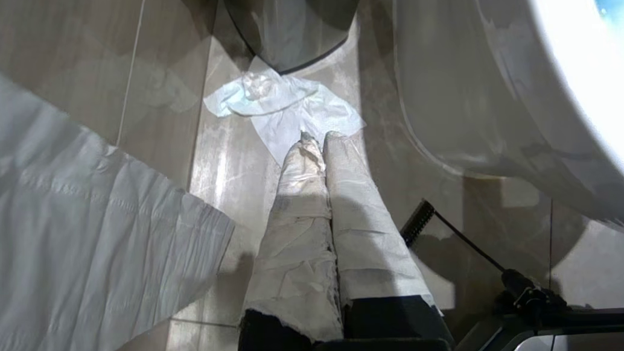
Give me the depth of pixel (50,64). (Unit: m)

0.268 m, roughly.

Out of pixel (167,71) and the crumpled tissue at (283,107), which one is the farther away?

Looks like the crumpled tissue at (283,107).

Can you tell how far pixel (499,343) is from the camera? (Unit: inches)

It's 16.7 in away.

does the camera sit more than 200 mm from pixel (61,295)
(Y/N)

N.

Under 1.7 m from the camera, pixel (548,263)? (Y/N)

Y.

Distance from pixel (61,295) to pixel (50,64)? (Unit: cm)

I'd say 19.4 cm.

